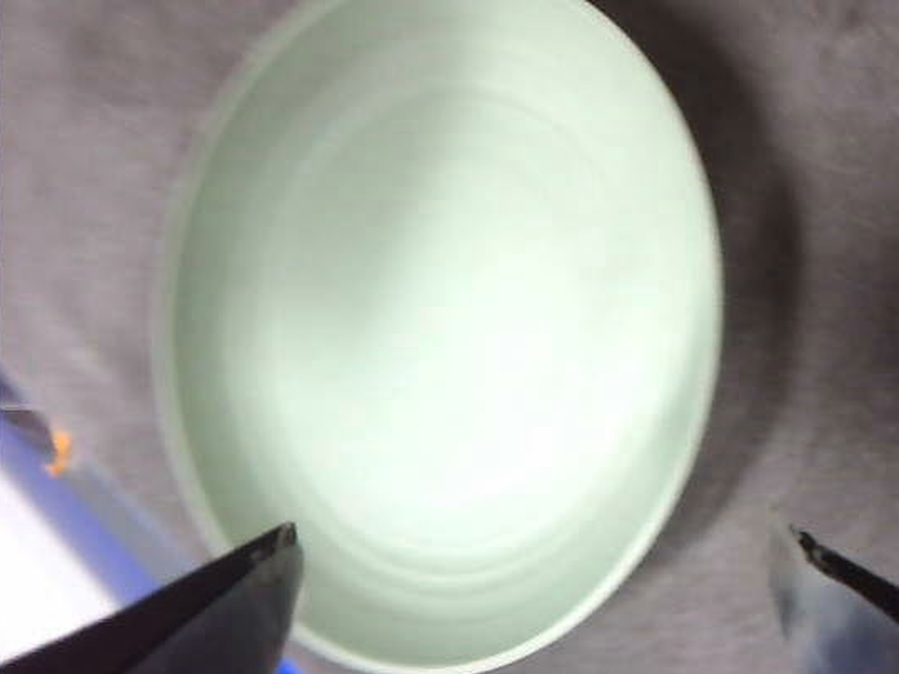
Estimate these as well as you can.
Looking through the gripper camera, what's the vertical distance between the gripper's aim line and the plate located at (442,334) (m)?
up by 0.008 metres
How far past the fingertips, in the pointing direction, is the plate (m)?
0.103 metres
Need the left-right offset of the plate wrt the fingertips. I need it in m.
left by 0.029 metres
